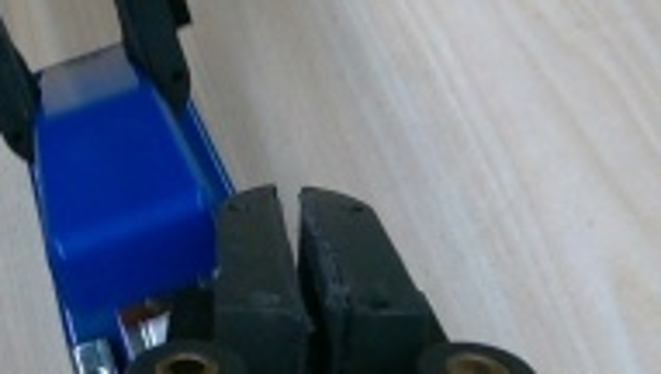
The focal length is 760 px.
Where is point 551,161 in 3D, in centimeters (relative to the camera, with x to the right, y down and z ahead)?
(6.3, -0.7, 22.9)

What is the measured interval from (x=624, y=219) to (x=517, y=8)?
0.245 feet

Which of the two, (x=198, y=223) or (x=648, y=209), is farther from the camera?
(x=648, y=209)

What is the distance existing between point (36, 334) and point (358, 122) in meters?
0.111

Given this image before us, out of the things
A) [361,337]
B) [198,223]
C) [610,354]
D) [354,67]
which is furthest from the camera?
[354,67]

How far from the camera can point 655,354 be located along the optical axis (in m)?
0.208

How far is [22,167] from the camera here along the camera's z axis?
214mm

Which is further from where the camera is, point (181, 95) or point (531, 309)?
point (531, 309)

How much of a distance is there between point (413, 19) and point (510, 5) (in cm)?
3.1

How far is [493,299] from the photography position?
21.0 cm

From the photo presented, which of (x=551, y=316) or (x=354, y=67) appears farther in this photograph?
(x=354, y=67)

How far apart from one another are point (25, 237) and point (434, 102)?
5.00 inches

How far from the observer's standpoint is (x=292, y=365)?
73mm

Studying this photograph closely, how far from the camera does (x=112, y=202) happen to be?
0.139 meters

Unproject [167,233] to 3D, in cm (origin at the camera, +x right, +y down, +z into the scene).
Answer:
(-3.1, 0.9, 13.8)

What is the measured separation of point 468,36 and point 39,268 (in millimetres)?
148

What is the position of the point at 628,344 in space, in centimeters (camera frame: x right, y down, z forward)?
(7.7, 4.2, 20.9)

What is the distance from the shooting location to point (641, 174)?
22.9cm

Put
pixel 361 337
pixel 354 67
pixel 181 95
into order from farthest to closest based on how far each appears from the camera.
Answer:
pixel 354 67 → pixel 181 95 → pixel 361 337

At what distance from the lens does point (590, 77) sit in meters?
0.242

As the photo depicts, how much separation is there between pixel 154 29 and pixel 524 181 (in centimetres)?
11.8

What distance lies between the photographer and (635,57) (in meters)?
0.246

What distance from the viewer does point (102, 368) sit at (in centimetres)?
18.0
